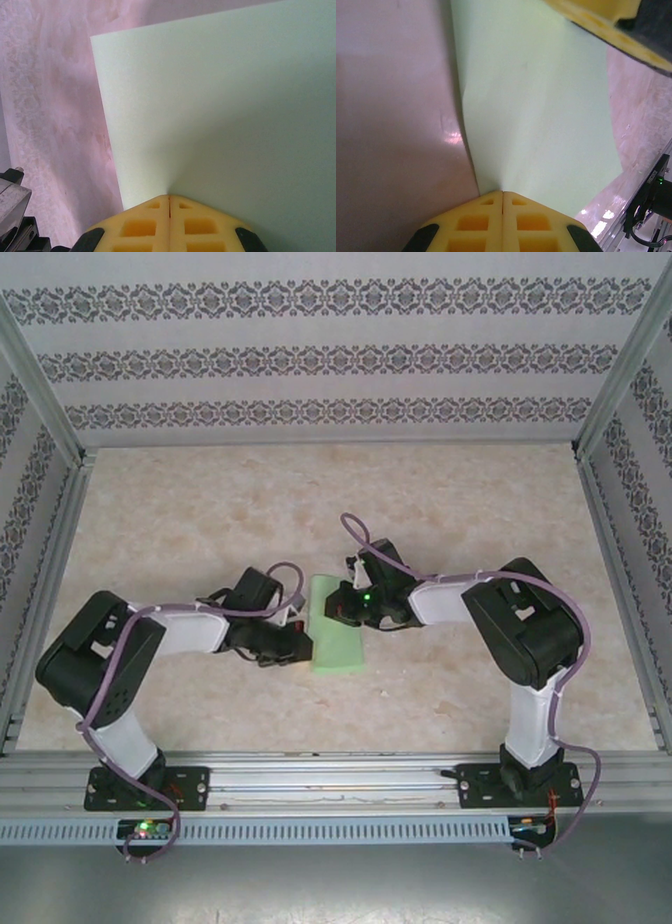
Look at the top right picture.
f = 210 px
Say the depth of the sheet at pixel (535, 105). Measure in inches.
3.5
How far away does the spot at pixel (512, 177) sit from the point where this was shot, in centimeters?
9.5
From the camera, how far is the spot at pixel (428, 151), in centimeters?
6.5
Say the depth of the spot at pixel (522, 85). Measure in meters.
0.080
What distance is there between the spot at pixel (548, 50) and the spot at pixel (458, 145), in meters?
0.053
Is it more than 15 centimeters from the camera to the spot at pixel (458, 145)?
no
